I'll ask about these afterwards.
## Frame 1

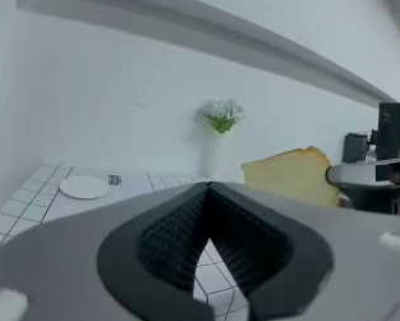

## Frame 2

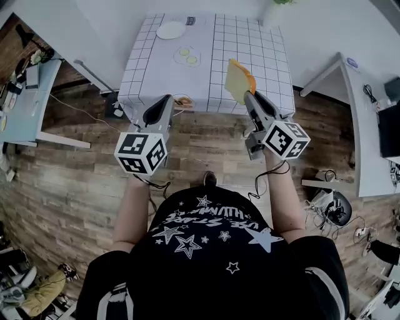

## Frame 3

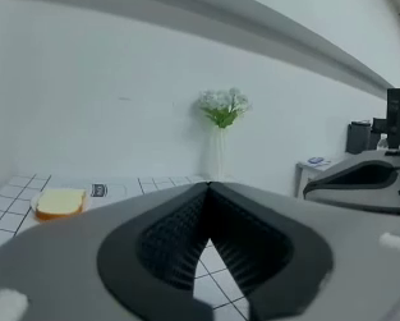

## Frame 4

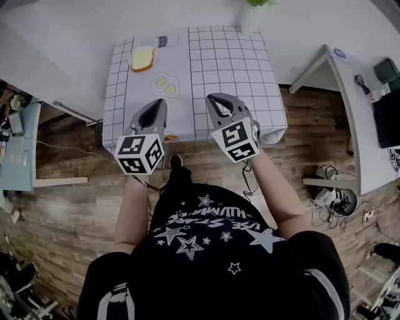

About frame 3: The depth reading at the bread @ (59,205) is 42.8 cm.
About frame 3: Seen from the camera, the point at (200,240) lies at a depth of 11.8 cm.
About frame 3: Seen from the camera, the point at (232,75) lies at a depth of 75.0 cm.
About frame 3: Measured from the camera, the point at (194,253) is 11.2 cm away.
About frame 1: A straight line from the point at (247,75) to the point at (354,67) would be 101.0 cm long.
